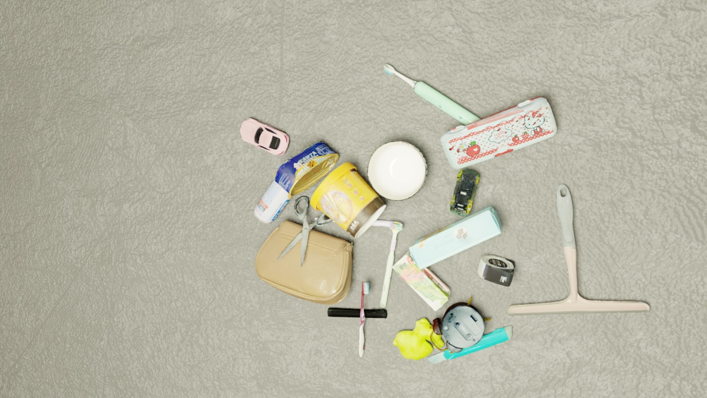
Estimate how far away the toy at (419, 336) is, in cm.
104.8
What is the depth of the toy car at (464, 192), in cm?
98.1
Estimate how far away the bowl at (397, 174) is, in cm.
100.2
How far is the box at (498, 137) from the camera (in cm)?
93.2
